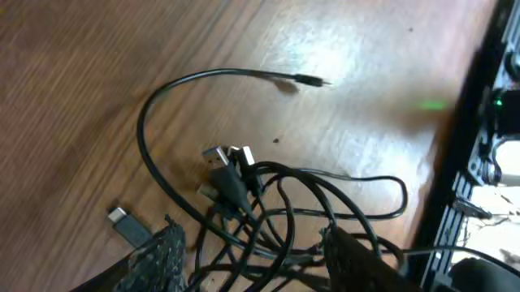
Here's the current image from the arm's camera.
Compared with the free plug near <313, 80>, the grey-tipped plug near <126, 223> sits to the left in the photo.
Looking at the image, the grey-tipped plug near <126, 223> is positioned relative to the free plug near <313, 80> in this vertical direction: down.
